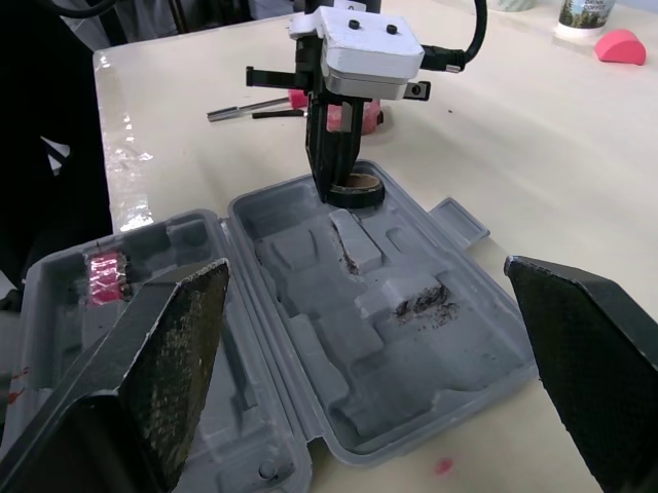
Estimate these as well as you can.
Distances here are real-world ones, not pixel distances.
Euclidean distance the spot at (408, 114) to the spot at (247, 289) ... 10.5 inches
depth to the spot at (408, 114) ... 16.1 inches
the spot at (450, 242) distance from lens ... 9.8 inches
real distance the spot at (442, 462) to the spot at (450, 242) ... 4.9 inches
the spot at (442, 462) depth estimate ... 6.9 inches
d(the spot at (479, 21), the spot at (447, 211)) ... 4.4 inches
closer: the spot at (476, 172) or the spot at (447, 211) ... the spot at (447, 211)
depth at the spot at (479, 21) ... 8.3 inches
